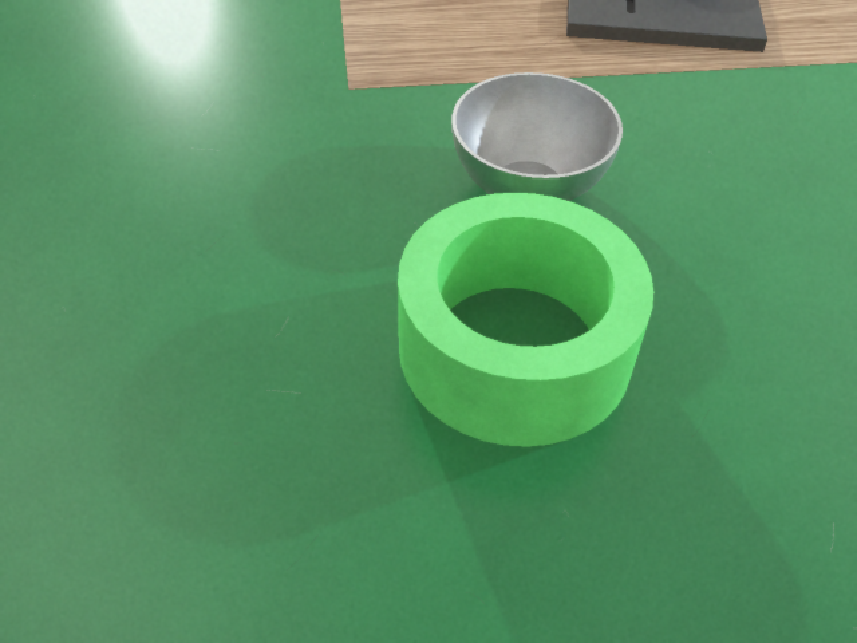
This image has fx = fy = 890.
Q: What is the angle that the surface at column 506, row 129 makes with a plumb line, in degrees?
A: 38
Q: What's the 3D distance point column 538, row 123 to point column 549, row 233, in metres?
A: 0.115
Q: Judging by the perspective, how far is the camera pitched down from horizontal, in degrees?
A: 50
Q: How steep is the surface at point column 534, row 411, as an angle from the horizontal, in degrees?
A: 90
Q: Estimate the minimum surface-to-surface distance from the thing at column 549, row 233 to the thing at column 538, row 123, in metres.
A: 0.017
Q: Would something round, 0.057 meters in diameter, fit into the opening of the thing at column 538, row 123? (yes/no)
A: Yes.
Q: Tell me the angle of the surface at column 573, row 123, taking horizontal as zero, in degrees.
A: 61
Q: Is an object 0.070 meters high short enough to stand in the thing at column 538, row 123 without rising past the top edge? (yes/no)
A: No.
